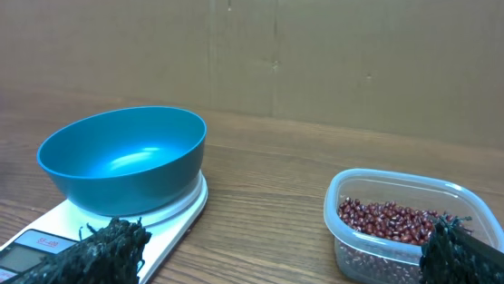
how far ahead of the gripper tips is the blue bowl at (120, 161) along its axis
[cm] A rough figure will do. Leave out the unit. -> 26
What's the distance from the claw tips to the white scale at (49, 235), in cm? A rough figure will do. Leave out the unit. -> 32
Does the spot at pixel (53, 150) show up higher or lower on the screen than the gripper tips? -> higher
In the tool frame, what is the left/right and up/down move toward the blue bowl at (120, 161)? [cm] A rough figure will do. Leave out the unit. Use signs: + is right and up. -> (-22, -13)
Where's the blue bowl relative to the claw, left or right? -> left
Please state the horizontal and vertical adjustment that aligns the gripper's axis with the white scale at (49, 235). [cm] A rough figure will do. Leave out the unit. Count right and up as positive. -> (-24, -15)
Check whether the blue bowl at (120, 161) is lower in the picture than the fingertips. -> no
